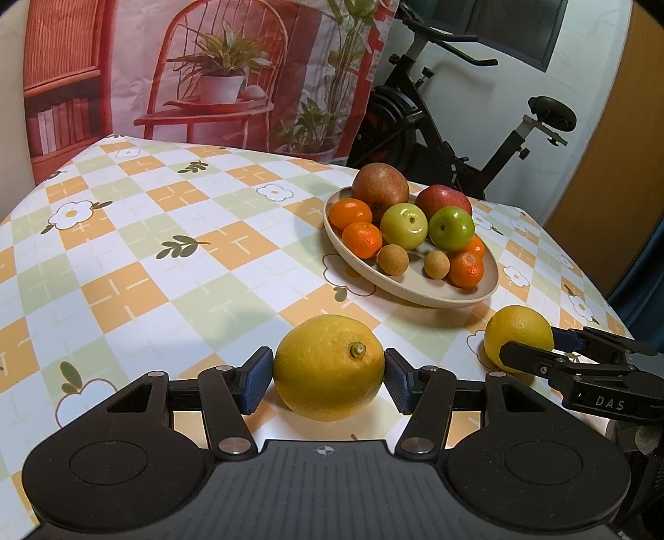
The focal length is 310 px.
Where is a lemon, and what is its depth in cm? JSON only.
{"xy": [328, 368], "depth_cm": 12.7}
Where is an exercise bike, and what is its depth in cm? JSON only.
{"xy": [397, 113], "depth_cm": 119.1}
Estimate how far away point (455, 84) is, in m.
1.201
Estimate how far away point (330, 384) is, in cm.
12.6
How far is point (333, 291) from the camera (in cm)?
25.0
